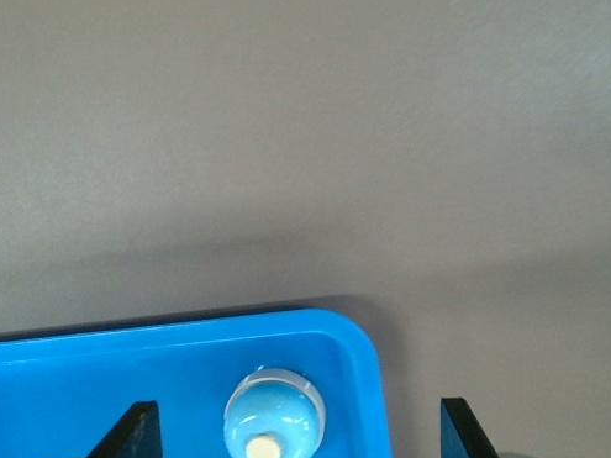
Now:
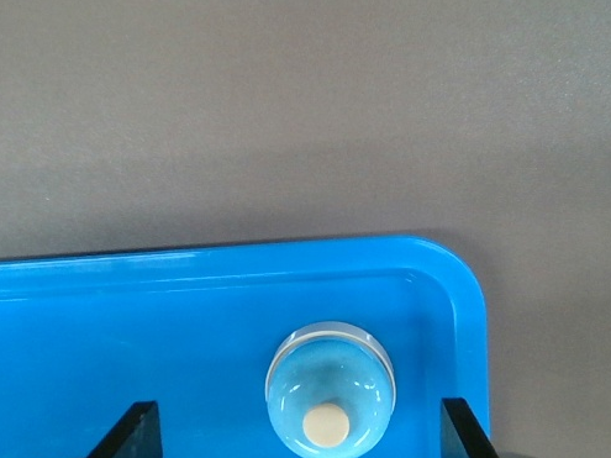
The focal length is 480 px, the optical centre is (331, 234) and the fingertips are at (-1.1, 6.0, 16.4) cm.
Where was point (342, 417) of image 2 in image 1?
[274, 445]
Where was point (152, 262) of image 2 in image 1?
[138, 333]
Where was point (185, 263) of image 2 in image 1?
[163, 333]
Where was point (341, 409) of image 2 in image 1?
[273, 439]
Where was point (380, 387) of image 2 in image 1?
[308, 421]
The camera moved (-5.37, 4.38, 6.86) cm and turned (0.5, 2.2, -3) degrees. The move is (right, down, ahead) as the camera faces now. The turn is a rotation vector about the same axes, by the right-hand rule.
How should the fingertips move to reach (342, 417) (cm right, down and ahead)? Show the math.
In image 1: (274, 445)
Lens distortion: small
With the camera's turn undone = (274, 445) rotated by (-0.5, -2.2, 3) degrees = (244, 447)
Disparity in x = 244 - 342 = -98 px
Pixels from centre = 244 - 331 = -87 px
Depth = (focal length * move right - pixels from centre * move ahead) / disparity = (480 * (-5.37) - (-87) * 6.86) / (-98) = (-2577.6 - (-596.82)) / (-98) = -1980.78 / (-98) = 20.2 cm
Right of the camera = (x - centre x) * depth / focal length = (342 - 331) * 20.2 / 480 = 0.5 cm
Down from the camera = (y - centre y) * depth / focal length = (417 - 234) * 20.2 / 480 = 7.7 cm
From the fingertips = (right, down, depth) - fingertips = (0.5, 7.7, 20.2) - (-1.1, 6.0, 16.4) = (1.6, 1.7, 3.8) cm
Between the fingers? no
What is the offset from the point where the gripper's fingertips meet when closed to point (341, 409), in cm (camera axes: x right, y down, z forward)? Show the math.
In image 1: (273, 439)
Lens distortion: small
With the camera's turn undone = (273, 439) rotated by (-0.5, -2.2, 3) degrees = (243, 441)
Disparity in x = 243 - 341 = -98 px
Pixels from centre = 243 - 331 = -88 px
Depth = (focal length * move right - pixels from centre * move ahead) / disparity = (480 * (-5.37) - (-88) * 6.86) / (-98) = (-2577.6 - (-603.68)) / (-98) = -1973.92 / (-98) = 20.1 cm
Right of the camera = (x - centre x) * depth / focal length = (341 - 331) * 20.1 / 480 = 0.4 cm
Down from the camera = (y - centre y) * depth / focal length = (409 - 234) * 20.1 / 480 = 7.3 cm
From the fingertips = (right, down, depth) - fingertips = (0.4, 7.3, 20.1) - (-1.1, 6.0, 16.4) = (1.5, 1.3, 3.7) cm
Between the fingers? no
